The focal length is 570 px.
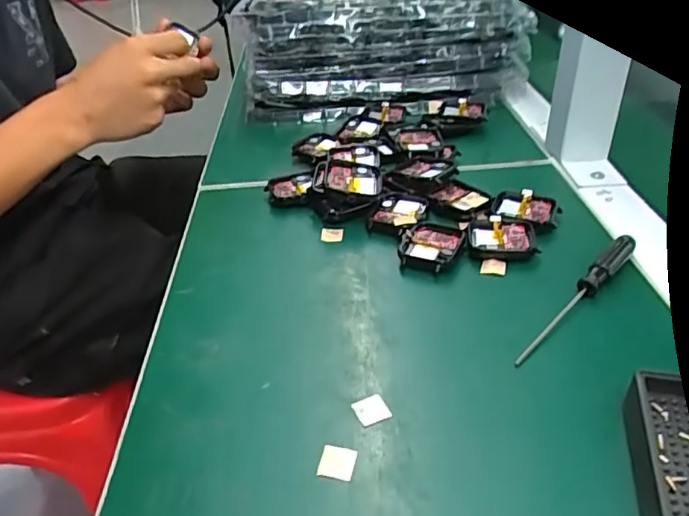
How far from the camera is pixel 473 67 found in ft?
1.92

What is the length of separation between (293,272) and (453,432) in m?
0.16

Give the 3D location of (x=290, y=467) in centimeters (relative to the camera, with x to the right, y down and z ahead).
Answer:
(-2.4, 9.4, 25.8)

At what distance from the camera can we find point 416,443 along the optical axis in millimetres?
264

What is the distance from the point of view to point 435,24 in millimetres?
558

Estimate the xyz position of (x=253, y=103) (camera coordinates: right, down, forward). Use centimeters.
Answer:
(-9.6, -16.3, 60.4)

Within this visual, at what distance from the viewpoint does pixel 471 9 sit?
1.863 ft

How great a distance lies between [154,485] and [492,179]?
0.34 metres

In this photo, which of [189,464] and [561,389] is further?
[561,389]

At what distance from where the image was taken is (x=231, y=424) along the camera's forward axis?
27.9 centimetres

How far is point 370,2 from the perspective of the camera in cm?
55.7

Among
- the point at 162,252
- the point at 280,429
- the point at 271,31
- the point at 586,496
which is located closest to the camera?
the point at 586,496

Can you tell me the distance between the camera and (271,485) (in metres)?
0.25

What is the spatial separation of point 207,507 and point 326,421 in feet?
0.21

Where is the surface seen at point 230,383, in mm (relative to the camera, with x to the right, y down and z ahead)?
(-60, 66, 300)

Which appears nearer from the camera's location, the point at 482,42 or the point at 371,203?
the point at 371,203

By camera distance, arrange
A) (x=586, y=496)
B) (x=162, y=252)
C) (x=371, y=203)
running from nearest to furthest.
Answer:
(x=586, y=496) < (x=371, y=203) < (x=162, y=252)

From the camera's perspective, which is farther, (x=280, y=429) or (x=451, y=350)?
(x=451, y=350)

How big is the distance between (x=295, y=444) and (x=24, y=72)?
59.2 centimetres

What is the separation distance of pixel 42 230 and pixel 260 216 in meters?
0.34

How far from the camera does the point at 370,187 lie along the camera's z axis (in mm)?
427

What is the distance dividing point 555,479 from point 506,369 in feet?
0.21

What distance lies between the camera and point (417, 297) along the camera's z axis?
35.2 cm
